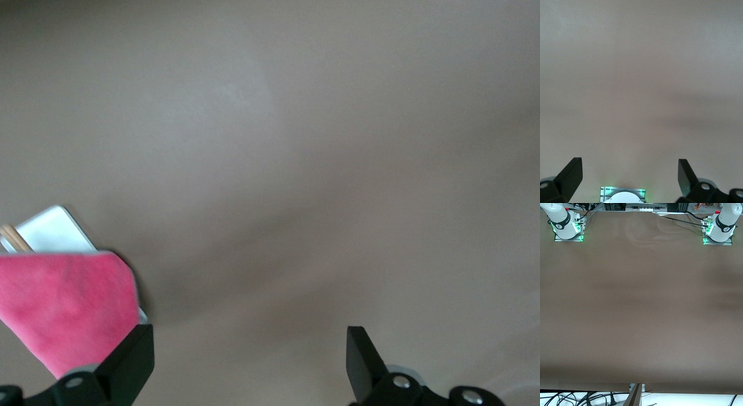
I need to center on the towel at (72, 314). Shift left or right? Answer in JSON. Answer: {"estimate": "left"}
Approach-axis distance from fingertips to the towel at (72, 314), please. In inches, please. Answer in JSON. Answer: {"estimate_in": 10.6}
